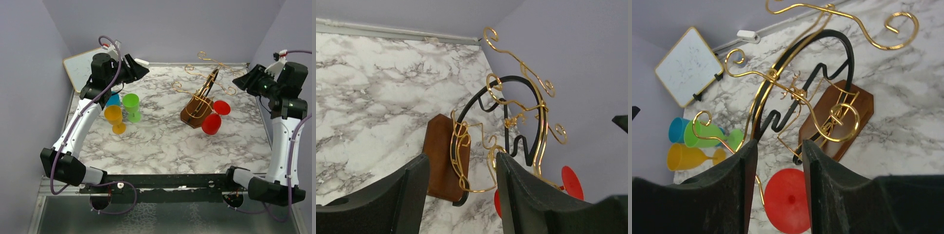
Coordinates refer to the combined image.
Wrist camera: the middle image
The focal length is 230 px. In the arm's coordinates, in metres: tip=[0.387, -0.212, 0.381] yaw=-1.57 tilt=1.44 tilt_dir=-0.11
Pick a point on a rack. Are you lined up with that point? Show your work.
Rack: at (513, 119)
Spot straight below the gripper: (327, 222)
Error right in the picture ~ 0.232 m
Error up in the picture ~ 0.186 m
Picture right, in the arm's axes = (cos(yaw), sin(yaw)) = (cos(-1.57), sin(-1.57)) = (0.001, -1.000)
Picture up, in the arm's axes = (-sin(yaw), cos(yaw)) = (1.000, 0.001)
Move = error right * picture right + error up * picture up = 0.232 * (0.001, -1.000) + 0.186 * (1.000, 0.001) = (0.186, -0.232) m
Goal = tip + move = (0.387, -0.212) + (0.186, -0.232) = (0.573, -0.444) m
Length of the move = sqrt(0.186**2 + (-0.232)**2) = 0.297 m
Lined up (within 0.02 m)? 0.297 >= 0.02, so no
